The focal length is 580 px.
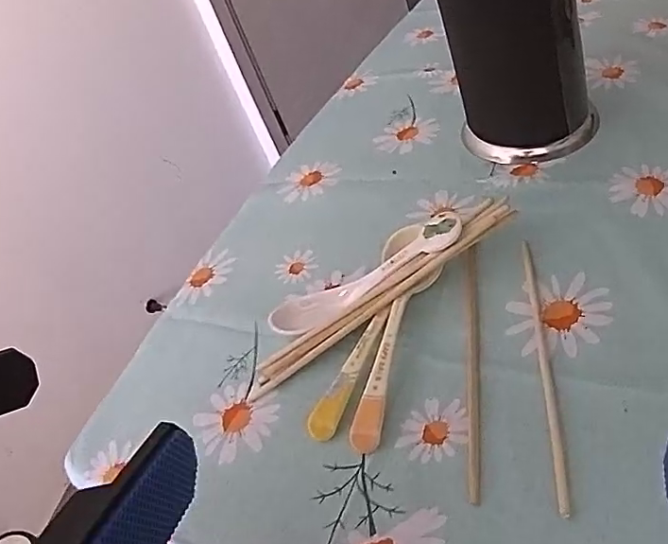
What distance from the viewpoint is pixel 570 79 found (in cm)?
40.1

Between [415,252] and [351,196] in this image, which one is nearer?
[415,252]

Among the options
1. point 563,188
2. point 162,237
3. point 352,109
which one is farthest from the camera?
point 162,237

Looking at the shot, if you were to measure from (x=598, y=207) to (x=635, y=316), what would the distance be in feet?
0.337

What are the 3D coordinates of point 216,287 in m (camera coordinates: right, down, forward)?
(-0.095, 0.012, 0.464)

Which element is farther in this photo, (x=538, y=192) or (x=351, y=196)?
(x=351, y=196)

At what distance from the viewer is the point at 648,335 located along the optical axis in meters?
0.289

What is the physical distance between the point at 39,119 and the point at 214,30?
2.327 ft

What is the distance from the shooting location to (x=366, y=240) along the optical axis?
0.437 m

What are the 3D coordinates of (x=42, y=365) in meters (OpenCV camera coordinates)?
(-0.821, 0.254, 1.458)

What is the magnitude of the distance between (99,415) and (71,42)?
137.3 cm

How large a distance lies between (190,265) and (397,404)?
5.504ft

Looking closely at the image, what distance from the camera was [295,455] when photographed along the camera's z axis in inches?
12.74

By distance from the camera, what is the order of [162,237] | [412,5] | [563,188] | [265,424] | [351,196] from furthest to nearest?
[162,237]
[412,5]
[351,196]
[563,188]
[265,424]

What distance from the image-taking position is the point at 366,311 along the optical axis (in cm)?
36.1

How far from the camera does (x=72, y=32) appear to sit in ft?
4.619

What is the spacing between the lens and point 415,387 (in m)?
0.327

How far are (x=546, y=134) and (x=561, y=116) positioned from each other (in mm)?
19

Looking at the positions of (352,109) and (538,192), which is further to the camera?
(352,109)

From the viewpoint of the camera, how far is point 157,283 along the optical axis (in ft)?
5.912

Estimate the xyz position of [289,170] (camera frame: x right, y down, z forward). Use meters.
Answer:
(-0.044, -0.097, 0.556)

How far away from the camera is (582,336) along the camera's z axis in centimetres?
30.8

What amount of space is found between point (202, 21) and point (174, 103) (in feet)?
1.002
